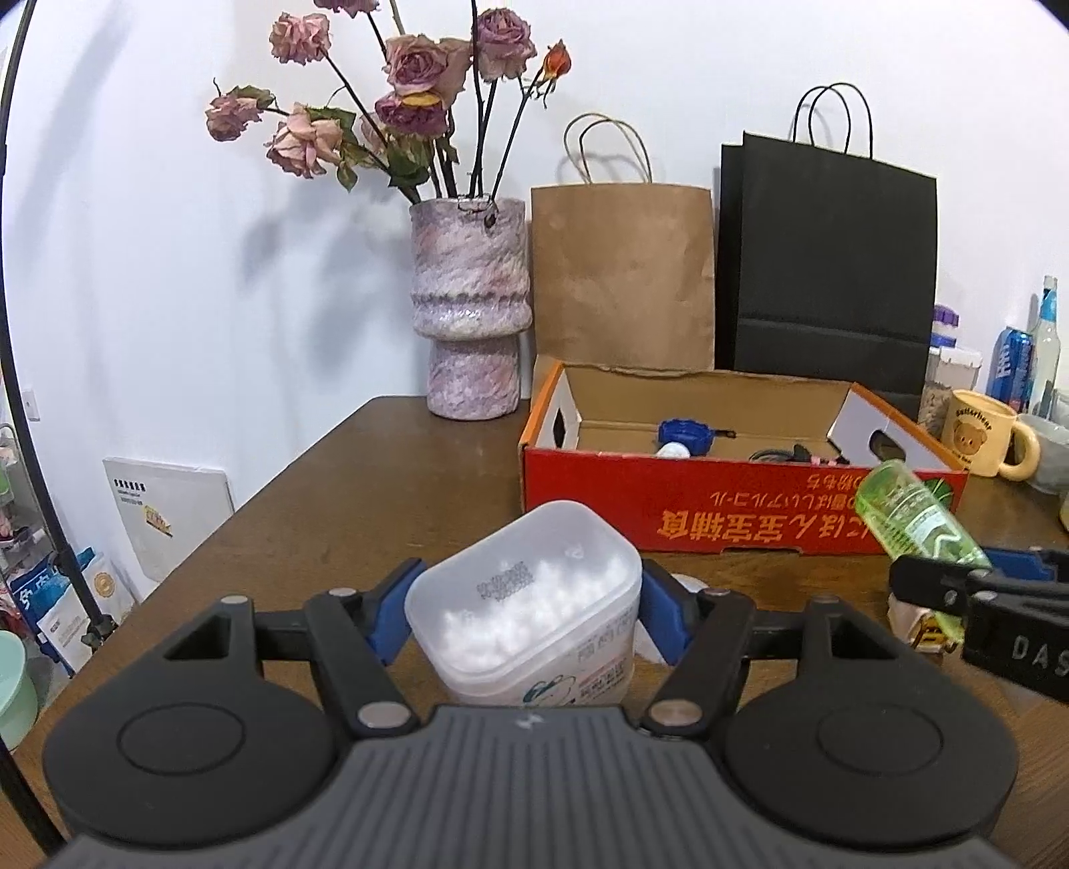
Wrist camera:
If the robot picked up the taller black paper bag at (826, 255), would it need to carry it left or right to reach the brown paper bag at (621, 257)?
=> Left
In terms of the image's left and right, which way does the mottled pink vase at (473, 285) go to reach the taller black paper bag at (826, 255)?
=> Right
So the gripper opens to 90mm. Is the mottled pink vase too wide for it?
=> Yes
